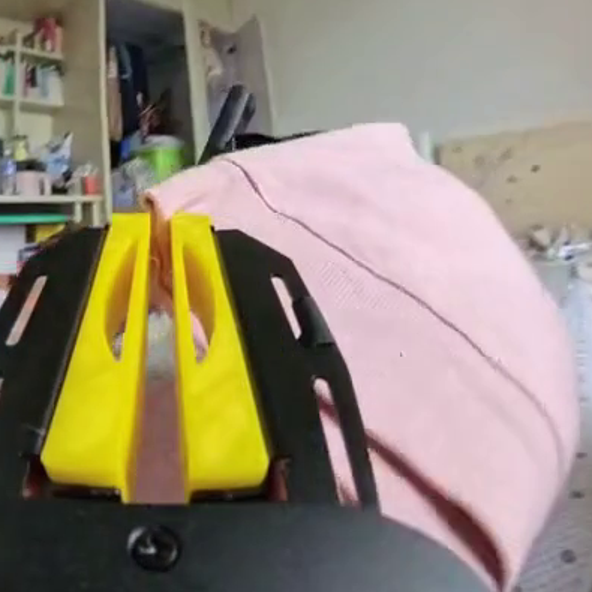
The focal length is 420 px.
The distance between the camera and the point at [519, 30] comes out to 2.15 m.
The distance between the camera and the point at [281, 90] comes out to 2.99 m.
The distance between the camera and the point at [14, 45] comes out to 2.01 m.
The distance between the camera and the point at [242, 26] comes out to 3.03 m.
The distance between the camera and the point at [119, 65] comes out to 2.28 m.
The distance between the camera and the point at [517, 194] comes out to 2.30 m.
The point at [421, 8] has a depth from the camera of 2.39 m.
